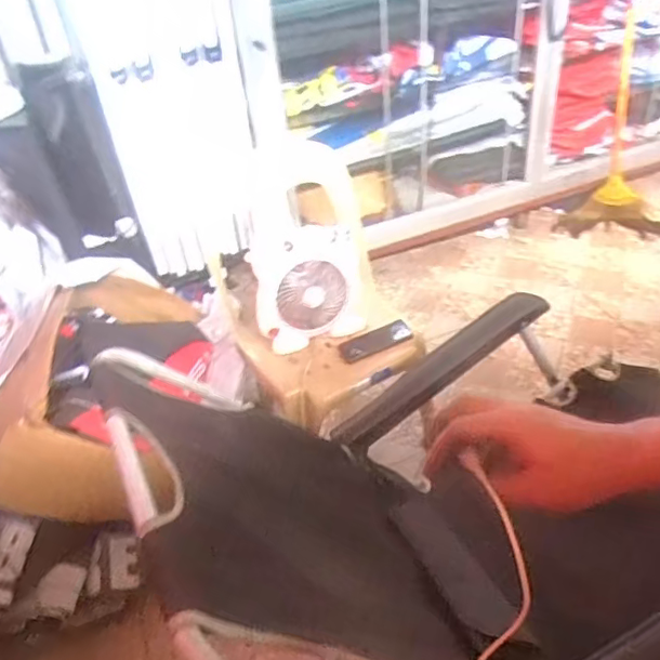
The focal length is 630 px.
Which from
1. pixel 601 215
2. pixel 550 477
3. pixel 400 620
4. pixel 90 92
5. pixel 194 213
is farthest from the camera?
pixel 601 215

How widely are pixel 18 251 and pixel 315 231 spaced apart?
38.28 inches

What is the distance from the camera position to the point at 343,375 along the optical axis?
1.396m

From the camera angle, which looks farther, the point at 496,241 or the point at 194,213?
the point at 496,241

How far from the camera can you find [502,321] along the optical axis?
1.157 m

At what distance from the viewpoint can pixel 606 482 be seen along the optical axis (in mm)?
430

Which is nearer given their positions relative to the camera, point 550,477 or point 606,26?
point 550,477

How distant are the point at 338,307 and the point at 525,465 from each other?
40.21 inches

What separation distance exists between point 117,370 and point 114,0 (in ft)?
4.438

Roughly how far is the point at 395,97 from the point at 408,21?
241 mm

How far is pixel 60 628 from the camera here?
1236 mm

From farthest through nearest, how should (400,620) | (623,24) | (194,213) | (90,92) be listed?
(623,24) → (194,213) → (90,92) → (400,620)

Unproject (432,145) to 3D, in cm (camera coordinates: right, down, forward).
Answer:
(36.2, -65.4, 221.6)

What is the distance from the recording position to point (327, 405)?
1.315m

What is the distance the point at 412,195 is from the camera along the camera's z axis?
2.392 metres

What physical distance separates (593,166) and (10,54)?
6.735 ft

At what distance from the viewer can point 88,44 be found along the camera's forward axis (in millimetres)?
1676

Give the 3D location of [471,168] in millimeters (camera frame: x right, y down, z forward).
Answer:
(534, -611, 2362)

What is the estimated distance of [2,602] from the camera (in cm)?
119.3

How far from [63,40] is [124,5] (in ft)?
0.614

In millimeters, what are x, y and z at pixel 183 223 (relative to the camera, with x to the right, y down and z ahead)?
(-476, -346, 2030)

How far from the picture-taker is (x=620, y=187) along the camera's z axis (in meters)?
2.509

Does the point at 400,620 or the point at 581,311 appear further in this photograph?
the point at 581,311
